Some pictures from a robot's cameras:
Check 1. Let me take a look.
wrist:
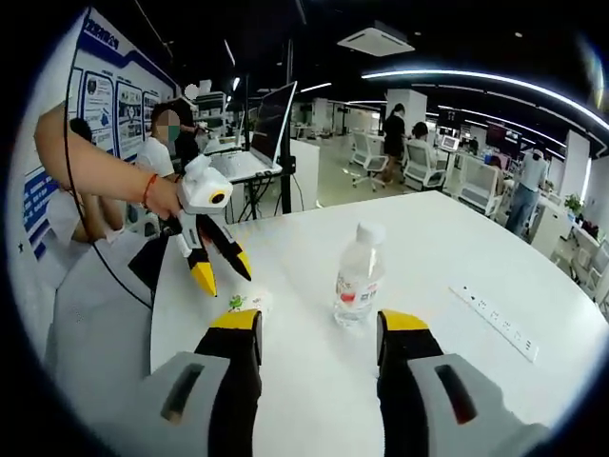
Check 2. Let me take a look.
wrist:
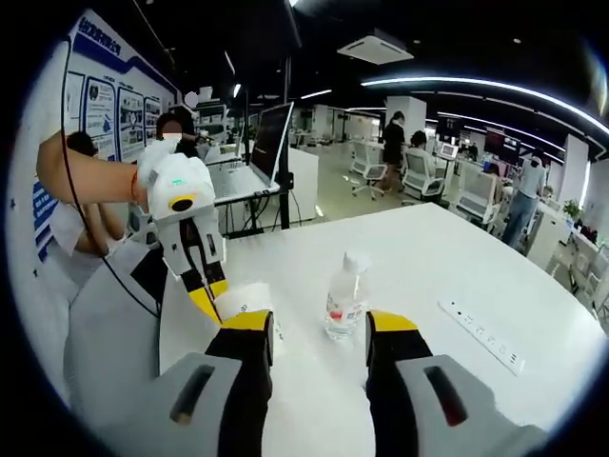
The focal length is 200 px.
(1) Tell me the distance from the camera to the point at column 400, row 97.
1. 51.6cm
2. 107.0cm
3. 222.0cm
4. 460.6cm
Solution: 4
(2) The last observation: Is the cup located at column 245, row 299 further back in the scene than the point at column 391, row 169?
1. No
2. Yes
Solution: 1
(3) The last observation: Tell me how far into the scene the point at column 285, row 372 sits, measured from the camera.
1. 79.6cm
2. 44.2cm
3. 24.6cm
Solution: 3
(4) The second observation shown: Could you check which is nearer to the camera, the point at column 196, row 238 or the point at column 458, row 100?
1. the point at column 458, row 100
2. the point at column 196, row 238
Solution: 2
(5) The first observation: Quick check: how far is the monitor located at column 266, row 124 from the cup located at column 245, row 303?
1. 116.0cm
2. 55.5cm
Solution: 2
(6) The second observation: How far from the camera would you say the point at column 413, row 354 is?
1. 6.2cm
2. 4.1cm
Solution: 1
